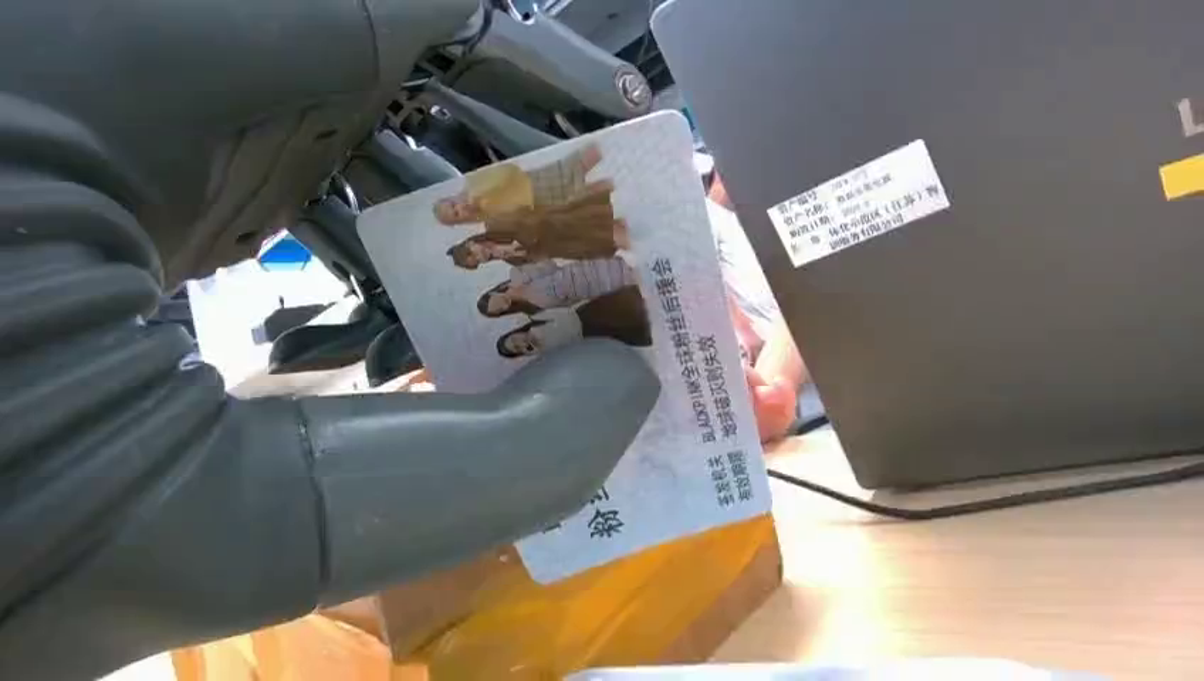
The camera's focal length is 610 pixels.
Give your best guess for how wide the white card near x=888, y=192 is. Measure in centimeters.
3.0
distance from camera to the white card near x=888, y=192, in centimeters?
25.2
